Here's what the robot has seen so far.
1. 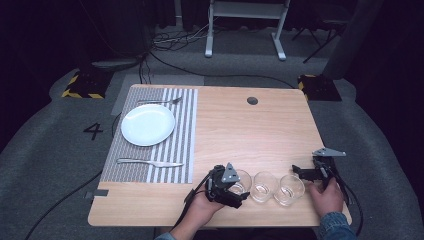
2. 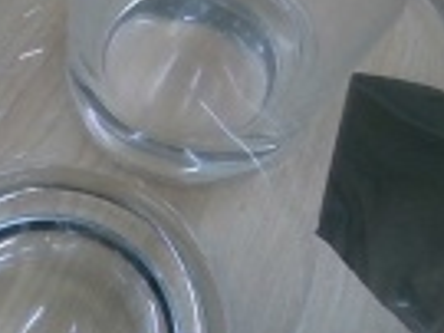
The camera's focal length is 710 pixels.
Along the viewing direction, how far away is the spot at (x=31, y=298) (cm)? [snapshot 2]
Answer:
~14.1 cm.
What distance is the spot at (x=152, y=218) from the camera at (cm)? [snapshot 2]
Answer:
~15.4 cm.
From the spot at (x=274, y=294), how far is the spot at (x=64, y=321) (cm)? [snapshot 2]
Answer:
~4.2 cm.
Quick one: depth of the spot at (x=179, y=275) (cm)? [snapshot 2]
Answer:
~15.0 cm.
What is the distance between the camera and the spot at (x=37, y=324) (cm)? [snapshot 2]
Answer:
~13.8 cm.
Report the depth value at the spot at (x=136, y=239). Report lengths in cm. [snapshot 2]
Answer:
~15.3 cm.
